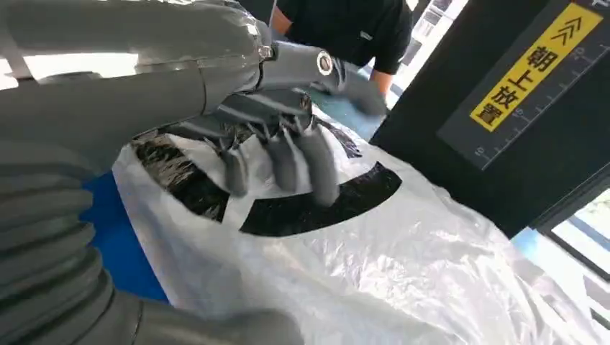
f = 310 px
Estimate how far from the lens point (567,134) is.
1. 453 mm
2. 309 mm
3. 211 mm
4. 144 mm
3. 211 mm

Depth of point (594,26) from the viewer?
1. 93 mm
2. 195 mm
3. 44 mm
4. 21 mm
2. 195 mm

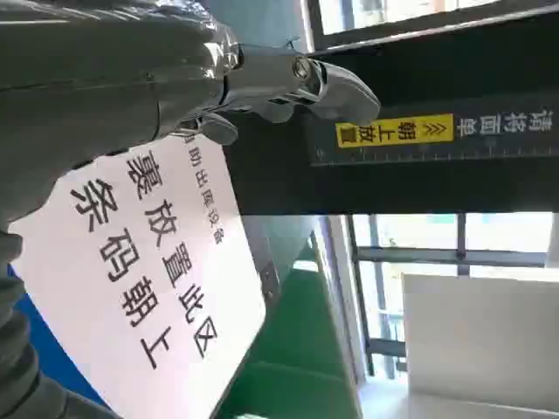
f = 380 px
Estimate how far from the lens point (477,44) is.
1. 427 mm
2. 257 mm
2. 257 mm

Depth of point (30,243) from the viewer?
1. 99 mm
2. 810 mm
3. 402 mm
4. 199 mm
4. 199 mm

